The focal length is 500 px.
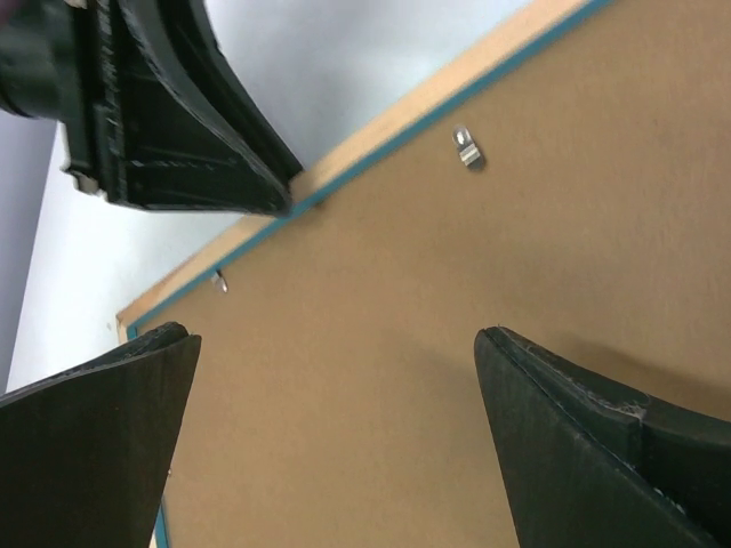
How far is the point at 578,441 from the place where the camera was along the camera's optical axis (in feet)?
0.29

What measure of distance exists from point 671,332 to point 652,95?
8.2cm

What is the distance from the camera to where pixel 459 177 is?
22.0 cm

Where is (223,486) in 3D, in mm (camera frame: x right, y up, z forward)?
(-91, -136, 312)

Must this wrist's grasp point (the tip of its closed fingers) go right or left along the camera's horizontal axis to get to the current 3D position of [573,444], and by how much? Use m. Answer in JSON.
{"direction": "right", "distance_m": 0.047}

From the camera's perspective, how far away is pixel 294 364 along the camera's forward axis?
0.28 meters

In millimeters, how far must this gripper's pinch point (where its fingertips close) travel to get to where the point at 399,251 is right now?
97

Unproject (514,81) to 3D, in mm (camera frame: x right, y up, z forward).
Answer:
(61, 79, 205)

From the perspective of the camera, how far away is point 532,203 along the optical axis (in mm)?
199

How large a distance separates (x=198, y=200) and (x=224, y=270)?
92 mm

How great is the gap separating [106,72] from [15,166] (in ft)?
1.56

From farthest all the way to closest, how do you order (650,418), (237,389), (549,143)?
(237,389) > (549,143) > (650,418)

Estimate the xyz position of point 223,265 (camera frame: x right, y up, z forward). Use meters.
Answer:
(-0.094, 0.006, 0.323)

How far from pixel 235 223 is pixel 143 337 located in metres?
0.19

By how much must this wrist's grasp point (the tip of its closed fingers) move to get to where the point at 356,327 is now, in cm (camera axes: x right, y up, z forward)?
(0.5, -0.9, 10.3)

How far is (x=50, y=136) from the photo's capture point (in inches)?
22.70

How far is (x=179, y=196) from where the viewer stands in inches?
9.31

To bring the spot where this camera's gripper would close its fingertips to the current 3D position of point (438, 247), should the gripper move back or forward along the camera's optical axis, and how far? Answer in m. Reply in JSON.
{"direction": "forward", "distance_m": 0.076}

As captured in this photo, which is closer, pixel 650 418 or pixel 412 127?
pixel 650 418

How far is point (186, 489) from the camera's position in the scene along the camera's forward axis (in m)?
0.34

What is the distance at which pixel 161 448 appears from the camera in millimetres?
122

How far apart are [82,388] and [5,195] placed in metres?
0.61

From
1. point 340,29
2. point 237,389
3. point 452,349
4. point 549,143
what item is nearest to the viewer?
point 549,143

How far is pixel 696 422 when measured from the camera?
7.8 centimetres

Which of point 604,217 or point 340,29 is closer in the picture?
point 604,217

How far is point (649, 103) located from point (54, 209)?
0.59 metres
